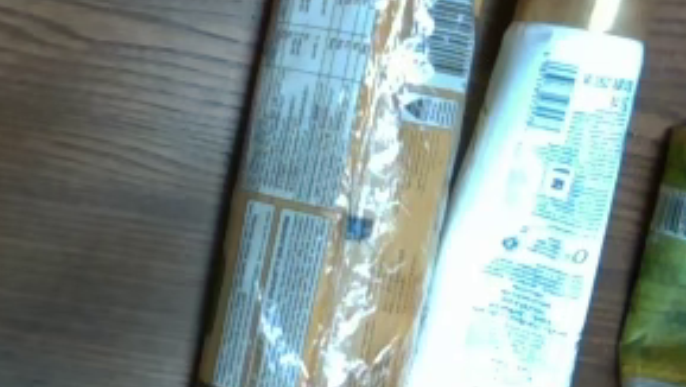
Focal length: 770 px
I'd like the distance from the camera to point column 207, row 124.
Answer: 31.4 cm
I'd like the distance from the camera to point column 663, row 338.
Answer: 36.1 cm
I'd like the distance from the camera to point column 96, row 131.
Answer: 30.2 cm
I'd like the distance from the camera to point column 288, row 89.
Answer: 29.1 cm
I'd like the distance from the camera to point column 540, row 136.
Answer: 30.9 cm
